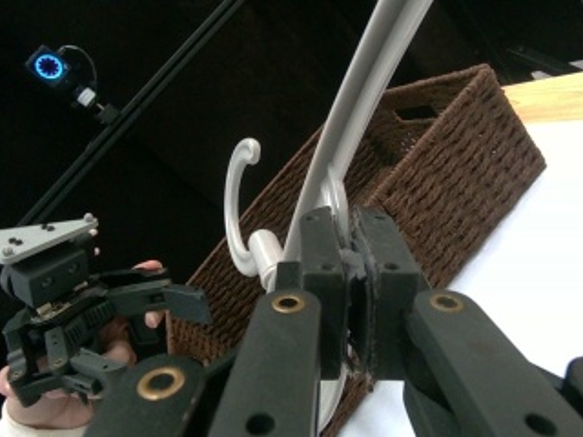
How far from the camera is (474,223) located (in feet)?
1.121

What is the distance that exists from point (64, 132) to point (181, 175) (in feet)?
1.071

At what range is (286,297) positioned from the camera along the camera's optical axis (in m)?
0.075

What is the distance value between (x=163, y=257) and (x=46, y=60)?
24.48 inches

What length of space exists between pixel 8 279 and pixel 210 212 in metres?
1.025

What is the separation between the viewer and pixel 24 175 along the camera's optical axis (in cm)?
110.5

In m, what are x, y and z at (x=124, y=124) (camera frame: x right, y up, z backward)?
(-0.449, 0.254, -1.089)

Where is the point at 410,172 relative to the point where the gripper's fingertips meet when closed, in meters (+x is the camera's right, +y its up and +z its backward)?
(0.081, 0.043, -0.200)

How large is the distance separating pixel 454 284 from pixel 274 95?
1.011m

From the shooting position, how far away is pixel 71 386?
220mm

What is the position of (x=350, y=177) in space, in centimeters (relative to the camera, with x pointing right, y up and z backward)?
(8.8, 6.0, -58.0)

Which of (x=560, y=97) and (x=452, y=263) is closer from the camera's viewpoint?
(x=452, y=263)

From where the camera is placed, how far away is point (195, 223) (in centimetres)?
128.2

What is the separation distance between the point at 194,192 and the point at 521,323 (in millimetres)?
1096

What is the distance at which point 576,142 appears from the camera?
0.348 metres

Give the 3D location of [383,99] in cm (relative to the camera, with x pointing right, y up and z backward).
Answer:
(11.2, 14.4, -47.4)

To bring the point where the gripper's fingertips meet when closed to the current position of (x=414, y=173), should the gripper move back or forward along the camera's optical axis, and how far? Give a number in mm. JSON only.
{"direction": "forward", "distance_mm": 203}

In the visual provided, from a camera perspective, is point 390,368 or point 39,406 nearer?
point 390,368

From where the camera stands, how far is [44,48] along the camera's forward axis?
102.2cm

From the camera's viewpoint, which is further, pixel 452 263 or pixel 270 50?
pixel 270 50

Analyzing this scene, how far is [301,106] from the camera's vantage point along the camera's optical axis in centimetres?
126.6

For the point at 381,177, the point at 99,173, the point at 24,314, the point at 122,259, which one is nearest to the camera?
the point at 24,314

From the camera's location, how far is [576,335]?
0.802 ft

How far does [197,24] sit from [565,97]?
3.280 feet

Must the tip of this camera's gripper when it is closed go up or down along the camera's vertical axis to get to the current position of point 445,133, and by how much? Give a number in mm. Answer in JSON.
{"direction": "up", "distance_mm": 75}

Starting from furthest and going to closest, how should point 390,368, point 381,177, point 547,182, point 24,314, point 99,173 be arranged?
point 99,173 → point 381,177 → point 547,182 → point 24,314 → point 390,368

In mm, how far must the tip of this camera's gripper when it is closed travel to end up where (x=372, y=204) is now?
199
